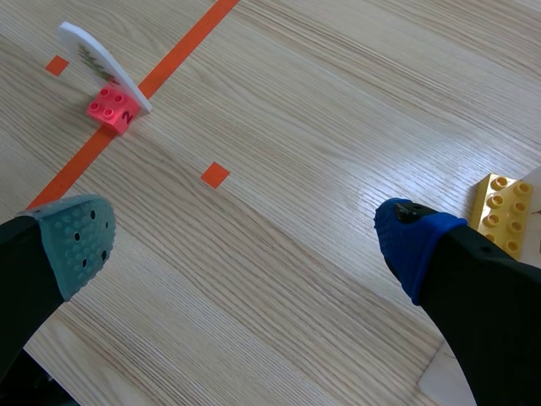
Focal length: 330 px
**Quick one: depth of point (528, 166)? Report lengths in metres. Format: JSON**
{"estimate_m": 0.287}

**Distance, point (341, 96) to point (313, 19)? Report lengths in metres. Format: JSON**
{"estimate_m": 0.096}

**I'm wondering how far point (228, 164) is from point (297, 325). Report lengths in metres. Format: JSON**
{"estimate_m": 0.151}

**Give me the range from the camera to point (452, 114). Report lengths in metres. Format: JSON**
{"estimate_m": 0.304}

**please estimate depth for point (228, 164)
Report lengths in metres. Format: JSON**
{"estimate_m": 0.303}

